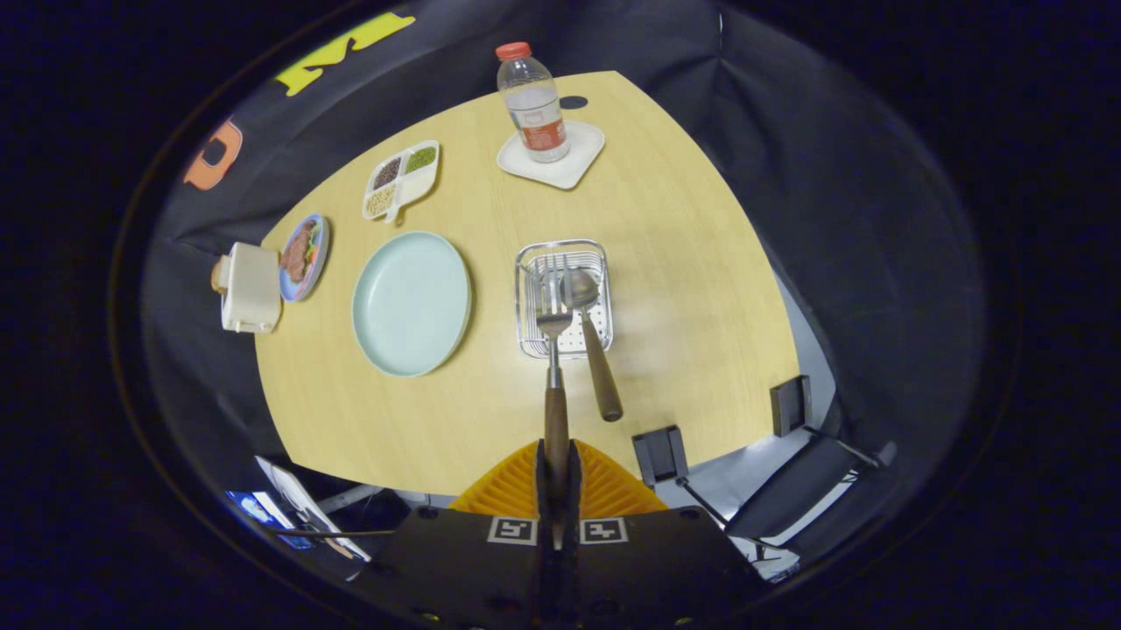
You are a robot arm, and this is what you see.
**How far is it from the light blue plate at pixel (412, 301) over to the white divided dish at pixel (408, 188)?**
22.2 cm

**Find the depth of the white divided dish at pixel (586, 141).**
It's 32.6 cm away.

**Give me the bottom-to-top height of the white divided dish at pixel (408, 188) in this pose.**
I'd say 1.8 cm.

